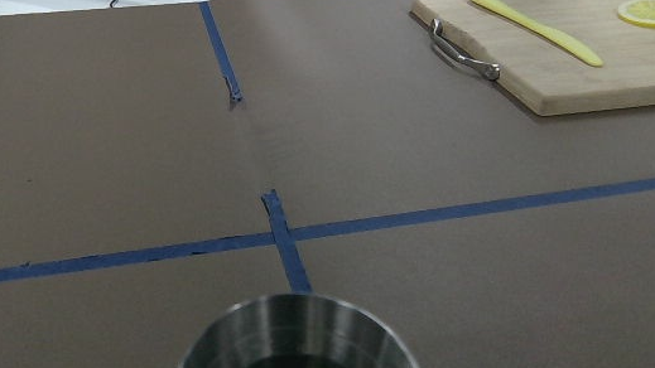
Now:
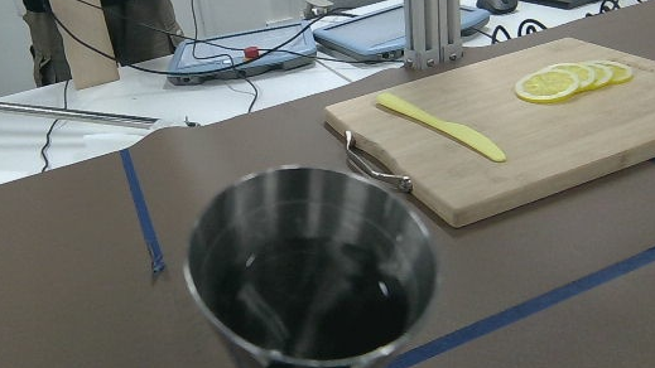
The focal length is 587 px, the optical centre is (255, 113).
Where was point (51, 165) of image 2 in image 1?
hidden
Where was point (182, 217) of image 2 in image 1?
[261, 64]
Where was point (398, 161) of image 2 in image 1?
[488, 50]
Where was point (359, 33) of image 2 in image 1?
out of view
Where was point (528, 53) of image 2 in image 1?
out of view
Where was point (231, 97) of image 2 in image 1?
out of view
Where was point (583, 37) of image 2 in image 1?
out of view
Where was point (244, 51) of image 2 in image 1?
out of view
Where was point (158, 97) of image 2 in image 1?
out of view
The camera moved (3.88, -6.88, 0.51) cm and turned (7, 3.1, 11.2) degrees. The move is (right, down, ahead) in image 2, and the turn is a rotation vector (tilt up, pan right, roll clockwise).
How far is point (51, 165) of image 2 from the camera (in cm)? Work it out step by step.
In image 1: hidden, so can't triangulate
Depth ~ 90.3 cm
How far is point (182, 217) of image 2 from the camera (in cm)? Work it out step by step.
In image 1: (261, 64)
Lens distortion: small
Without the rotation = (261, 64) rotated by (-7, -3.1, -11.2) degrees = (227, 138)
Disparity in y = 138 - 217 = -79 px
Pixels from centre = 138 - 113 = 25 px
Depth = (focal length * move down - pixels from centre * move ahead) / disparity = (587 * (-6.88) - 25 * 0.51) / (-79) = (-4038.56 - 12.75) / (-79) = -4051.31 / (-79) = 51.3 cm
